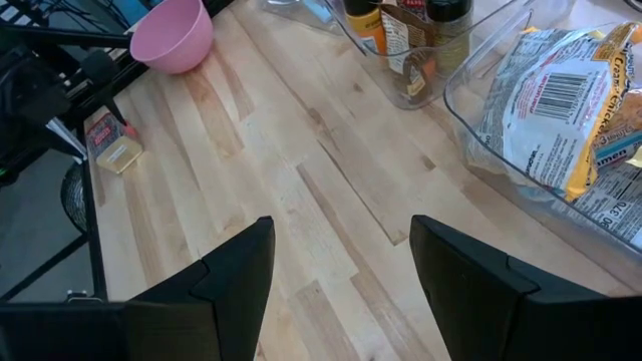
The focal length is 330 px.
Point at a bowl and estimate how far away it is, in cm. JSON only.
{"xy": [177, 21], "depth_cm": 59.0}
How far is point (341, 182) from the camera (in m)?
0.385
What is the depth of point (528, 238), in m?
0.292
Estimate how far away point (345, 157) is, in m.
0.397
